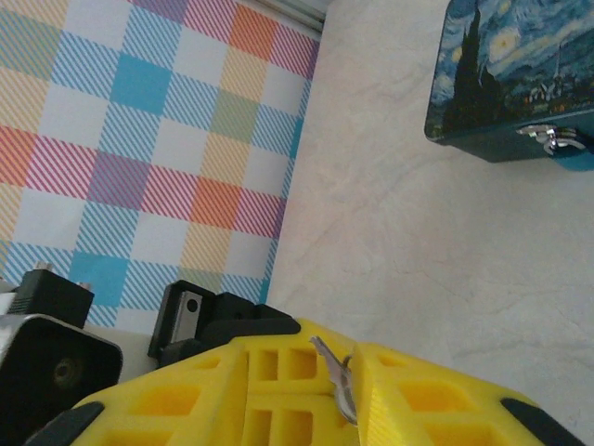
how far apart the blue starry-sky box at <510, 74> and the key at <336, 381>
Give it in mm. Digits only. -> 235
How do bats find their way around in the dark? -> Many bats make high-pitched calls and listen for the echoes.
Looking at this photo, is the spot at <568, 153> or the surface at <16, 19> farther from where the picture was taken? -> surface at <16, 19>
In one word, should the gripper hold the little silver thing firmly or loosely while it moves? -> Firmly.
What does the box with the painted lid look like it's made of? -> It looks like it's made of metal, like a decorative tin.
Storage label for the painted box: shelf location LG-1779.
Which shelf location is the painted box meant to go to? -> Shelf location LG-1779.
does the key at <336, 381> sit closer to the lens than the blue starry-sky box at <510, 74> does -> Yes.
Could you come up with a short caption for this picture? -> A yellow gripper at work beside a painted box and a colourful checked cloth.
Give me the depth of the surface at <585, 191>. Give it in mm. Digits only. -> 253
